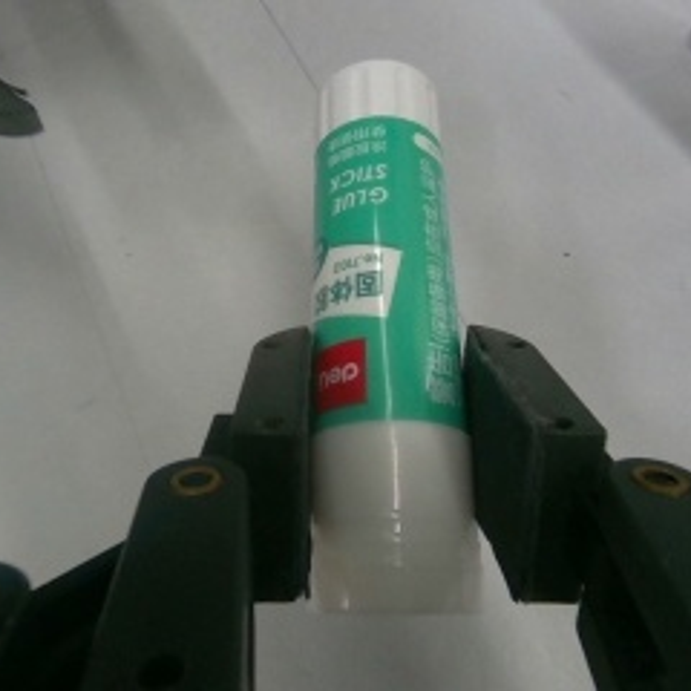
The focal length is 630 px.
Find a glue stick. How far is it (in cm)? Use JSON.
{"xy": [395, 534], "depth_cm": 7.8}
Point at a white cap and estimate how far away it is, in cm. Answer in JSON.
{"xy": [378, 87], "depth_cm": 9.8}
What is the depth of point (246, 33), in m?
0.213
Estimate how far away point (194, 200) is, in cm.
19.3
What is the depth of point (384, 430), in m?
0.081
